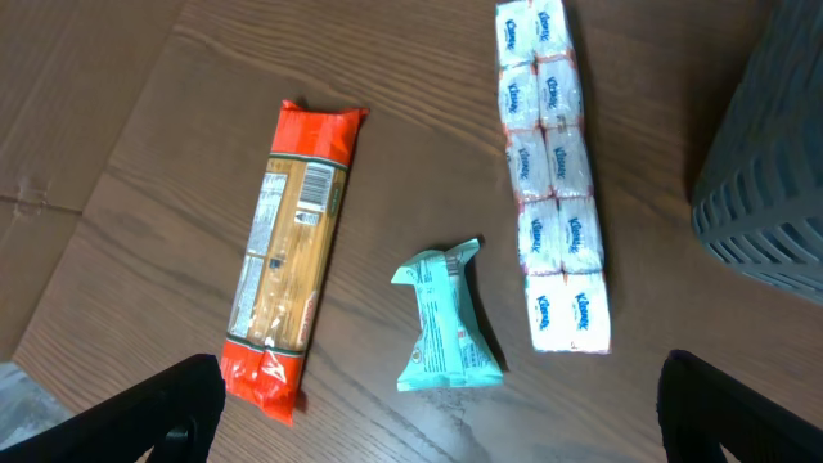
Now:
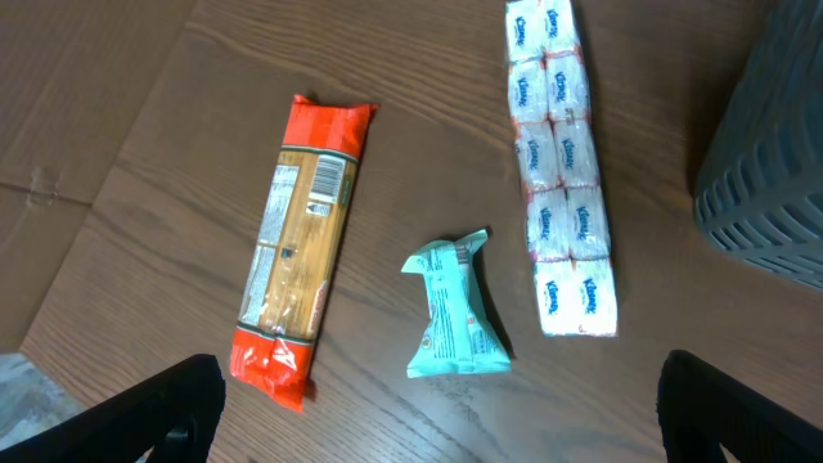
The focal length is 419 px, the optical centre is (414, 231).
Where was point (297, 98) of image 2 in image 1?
[285, 104]
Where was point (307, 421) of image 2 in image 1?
[298, 433]
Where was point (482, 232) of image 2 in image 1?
[474, 241]
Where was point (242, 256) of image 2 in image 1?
[232, 265]
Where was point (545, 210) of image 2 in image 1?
[536, 221]
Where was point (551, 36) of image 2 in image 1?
[542, 40]
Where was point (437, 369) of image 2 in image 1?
[428, 383]
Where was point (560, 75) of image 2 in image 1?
[551, 80]
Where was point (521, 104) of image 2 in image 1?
[511, 111]
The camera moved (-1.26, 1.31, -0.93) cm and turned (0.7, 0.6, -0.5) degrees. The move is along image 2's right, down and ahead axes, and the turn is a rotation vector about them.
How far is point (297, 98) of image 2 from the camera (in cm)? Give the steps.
In image 1: (285, 104)
Lens distortion: small
With the camera's turn undone = (285, 104) rotated by (-0.7, -0.6, 0.5) degrees = (282, 108)
Shift in x = 282 - 297 = -15 px
Pixels from centre = 282 - 414 = -132 px
Depth = (focal length · move right - pixels from centre · move ahead) / shift = (419 · (-1.26) - (-132) · (-0.93)) / (-15) = (-527.94 - 122.76) / (-15) = -650.7 / (-15) = 43.4 cm
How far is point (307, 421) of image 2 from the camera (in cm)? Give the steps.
In image 1: (298, 433)
Lens distortion: small
With the camera's turn undone = (298, 433) rotated by (-0.7, -0.6, 0.5) degrees = (291, 439)
Shift in y = 439 - 421 = 18 px
Pixels from centre = 439 - 231 = 208 px
Depth = (focal length · move down - pixels from centre · move ahead) / shift = (419 · 1.31 - 208 · (-0.93)) / 18 = (548.89 - (-193.44)) / 18 = 742.33 / 18 = 41.2 cm
